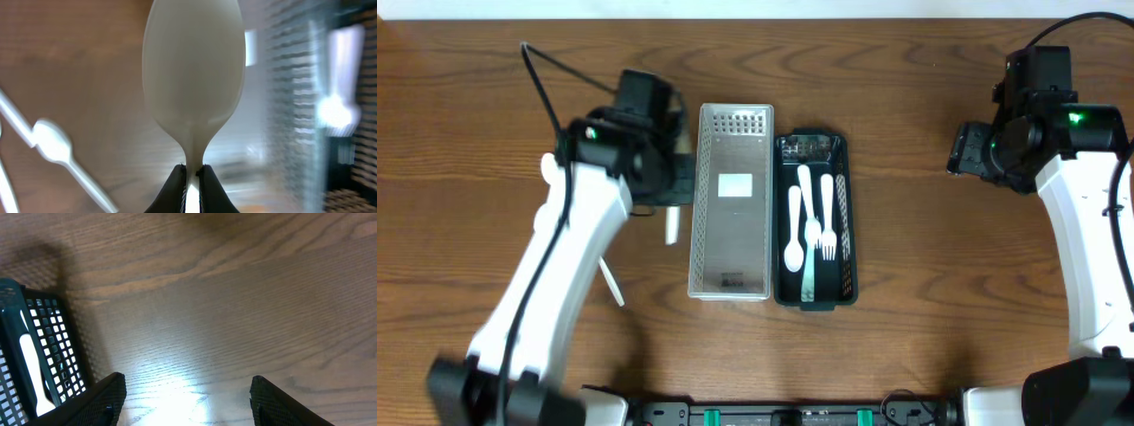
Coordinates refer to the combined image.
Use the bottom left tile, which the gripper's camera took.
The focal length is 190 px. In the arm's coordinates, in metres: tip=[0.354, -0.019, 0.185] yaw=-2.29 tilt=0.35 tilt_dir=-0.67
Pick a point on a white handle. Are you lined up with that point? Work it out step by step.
White handle: pixel (29, 360)
Where the gripper would land: (190, 332)
Offset right in the image ≈ -0.248 m
Offset up in the image ≈ -0.047 m
Image right, in the arm's axes = (cos(yaw), sin(yaw)) = (cos(-2.29), sin(-2.29)) = (-0.659, -0.752)
Image up, in the arm's axes = (-sin(yaw), cos(yaw)) = (0.752, -0.659)
Move = offset right · image right + offset up · image up = -0.248 · (-0.659, -0.752) + (-0.047) · (0.752, -0.659) = (0.128, 0.217) m
New position = tip + move = (0.354, -0.019) + (0.128, 0.217) = (0.482, 0.198) m
Length of the move = √(0.128² + 0.217²) = 0.252 m
Lined up (within 0.02 m)? 0.252 ≥ 0.02, so no
